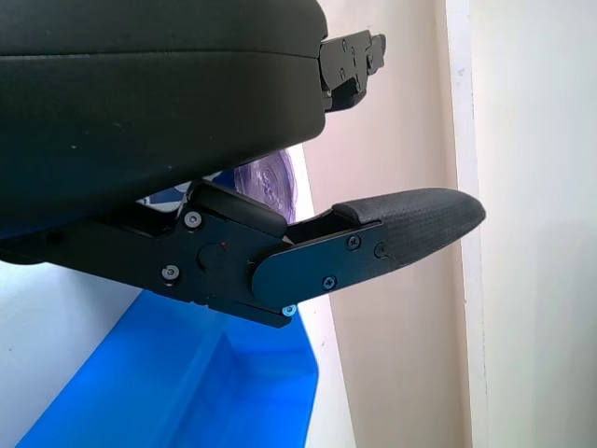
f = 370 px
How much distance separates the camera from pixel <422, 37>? About 56.0 cm.
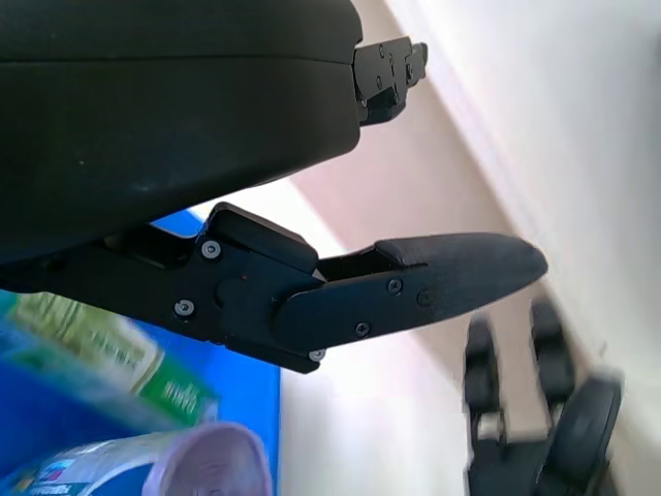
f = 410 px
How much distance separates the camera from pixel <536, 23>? About 59.6 cm.
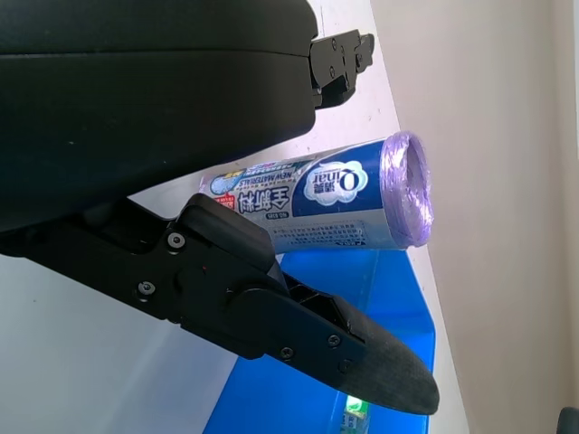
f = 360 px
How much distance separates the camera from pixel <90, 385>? About 14.9 cm.
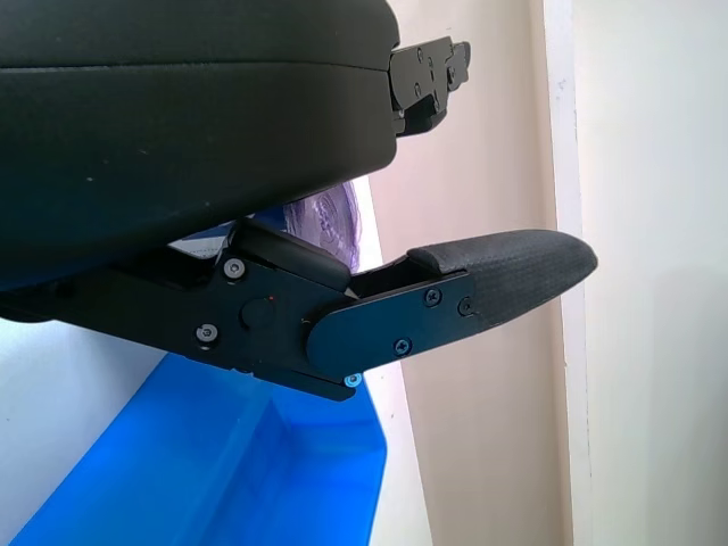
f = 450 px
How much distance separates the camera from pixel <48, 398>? About 17.0 cm.
